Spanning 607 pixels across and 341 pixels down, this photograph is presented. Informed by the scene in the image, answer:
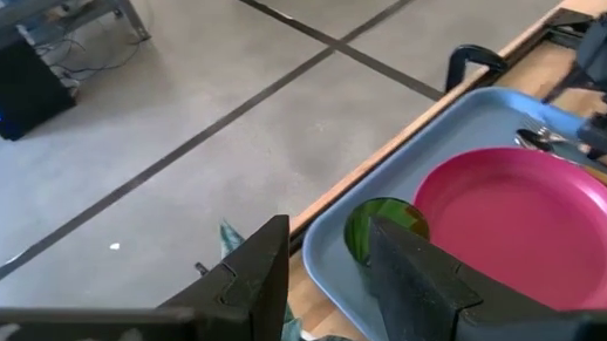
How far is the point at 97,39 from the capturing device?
9.461 feet

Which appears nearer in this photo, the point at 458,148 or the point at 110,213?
the point at 458,148

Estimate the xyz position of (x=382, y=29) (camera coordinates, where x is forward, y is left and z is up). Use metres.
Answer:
(2.276, -0.474, 0.846)

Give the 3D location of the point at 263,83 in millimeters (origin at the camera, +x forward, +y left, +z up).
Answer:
(2172, 233, 497)

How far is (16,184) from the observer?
2.041 m

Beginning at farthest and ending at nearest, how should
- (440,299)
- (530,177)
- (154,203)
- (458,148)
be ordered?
(154,203)
(458,148)
(530,177)
(440,299)

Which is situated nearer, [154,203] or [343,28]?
[154,203]

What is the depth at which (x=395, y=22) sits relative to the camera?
230.4cm

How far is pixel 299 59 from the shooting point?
2250mm

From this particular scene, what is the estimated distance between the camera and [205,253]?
1553 millimetres

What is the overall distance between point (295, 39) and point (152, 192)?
1286mm

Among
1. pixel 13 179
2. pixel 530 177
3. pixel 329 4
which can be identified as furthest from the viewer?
pixel 329 4

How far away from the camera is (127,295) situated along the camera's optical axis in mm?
1500

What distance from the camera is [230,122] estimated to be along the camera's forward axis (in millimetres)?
2016

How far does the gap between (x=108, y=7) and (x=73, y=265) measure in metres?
2.082

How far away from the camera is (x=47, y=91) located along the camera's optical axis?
231.1 centimetres

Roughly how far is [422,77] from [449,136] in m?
1.452

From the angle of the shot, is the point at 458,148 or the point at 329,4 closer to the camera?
the point at 458,148

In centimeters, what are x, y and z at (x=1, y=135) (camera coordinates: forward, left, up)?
(224.8, 182.7, 21.3)

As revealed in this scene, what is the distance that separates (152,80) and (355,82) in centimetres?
130.8

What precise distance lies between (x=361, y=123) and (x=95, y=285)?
1367 millimetres

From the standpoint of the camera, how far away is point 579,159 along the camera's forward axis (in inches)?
21.49

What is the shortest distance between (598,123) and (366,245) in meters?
0.302
